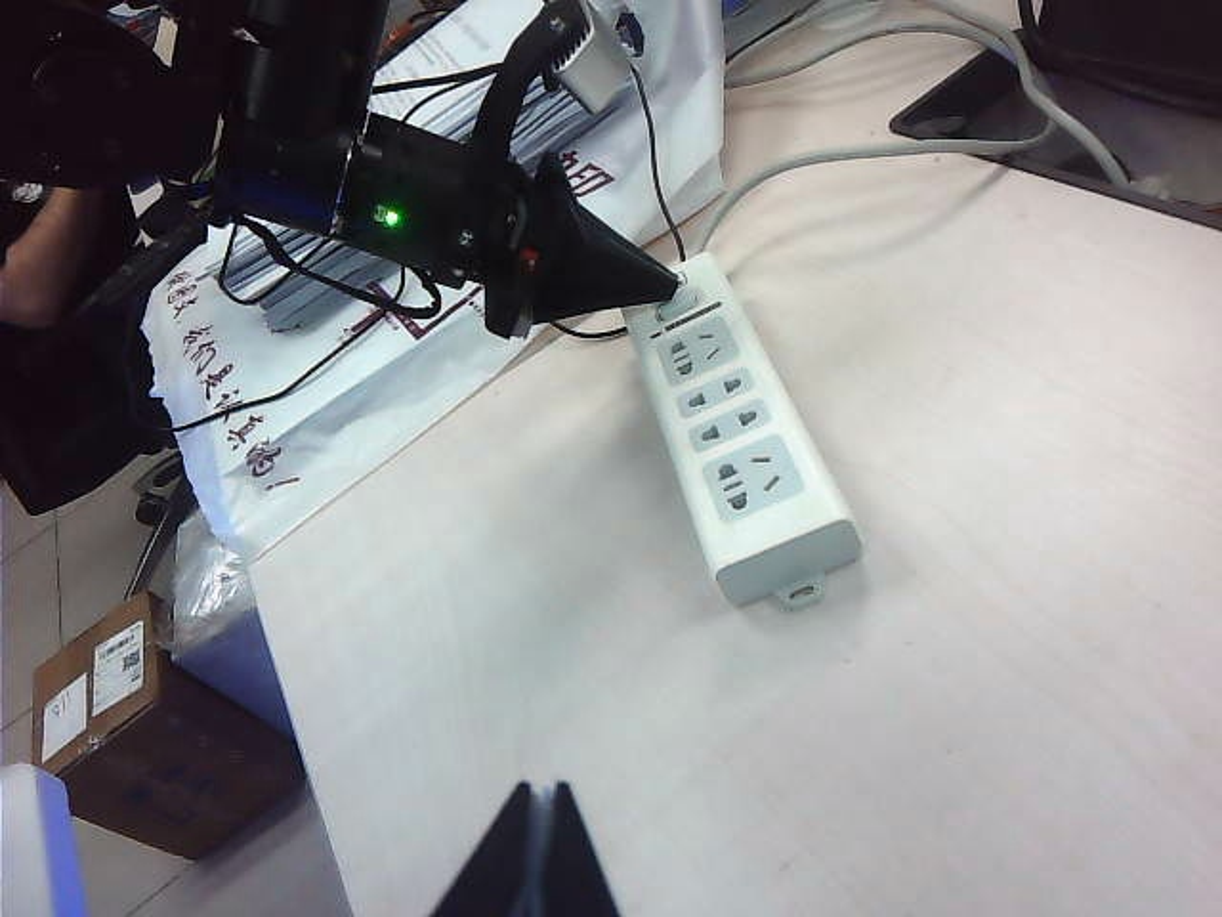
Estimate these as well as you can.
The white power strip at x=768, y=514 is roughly 5 cm across.
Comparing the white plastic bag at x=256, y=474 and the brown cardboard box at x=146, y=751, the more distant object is the brown cardboard box.
